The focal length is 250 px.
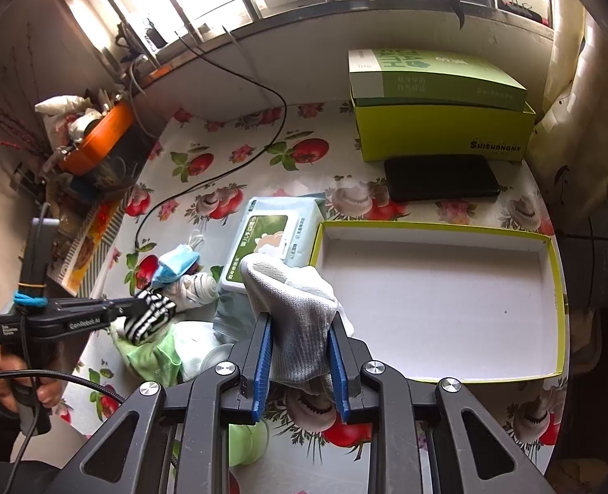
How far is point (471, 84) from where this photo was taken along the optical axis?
20.8cm

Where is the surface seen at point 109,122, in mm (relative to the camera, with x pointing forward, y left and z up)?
(440, 485, 320)

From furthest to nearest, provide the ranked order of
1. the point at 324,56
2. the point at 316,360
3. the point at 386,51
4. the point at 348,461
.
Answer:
1. the point at 324,56
2. the point at 386,51
3. the point at 348,461
4. the point at 316,360

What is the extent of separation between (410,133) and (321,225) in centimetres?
18.2

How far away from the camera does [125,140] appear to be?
524mm

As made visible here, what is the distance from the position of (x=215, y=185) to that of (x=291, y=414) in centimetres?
38.7

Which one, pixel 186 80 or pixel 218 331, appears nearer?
pixel 218 331

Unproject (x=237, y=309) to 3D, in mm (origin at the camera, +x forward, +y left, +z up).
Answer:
(247, 68, -63)

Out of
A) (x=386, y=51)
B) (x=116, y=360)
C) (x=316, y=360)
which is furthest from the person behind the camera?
(x=116, y=360)

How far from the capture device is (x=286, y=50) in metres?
0.368

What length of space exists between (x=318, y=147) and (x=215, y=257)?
0.245m

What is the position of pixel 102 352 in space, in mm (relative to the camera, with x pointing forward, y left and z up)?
(331, 378, -196)

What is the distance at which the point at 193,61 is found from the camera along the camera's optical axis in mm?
399

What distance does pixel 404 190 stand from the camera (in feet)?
0.996

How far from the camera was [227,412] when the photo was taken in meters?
0.063

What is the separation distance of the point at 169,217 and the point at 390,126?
0.411 meters

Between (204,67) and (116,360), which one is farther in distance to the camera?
(204,67)

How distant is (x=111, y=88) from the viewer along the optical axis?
0.423 m

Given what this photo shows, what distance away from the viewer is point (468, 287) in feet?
0.737

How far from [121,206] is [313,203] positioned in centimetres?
51.8

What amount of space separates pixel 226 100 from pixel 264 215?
15.63 inches

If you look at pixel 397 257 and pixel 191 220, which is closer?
pixel 397 257

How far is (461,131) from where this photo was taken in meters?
0.272
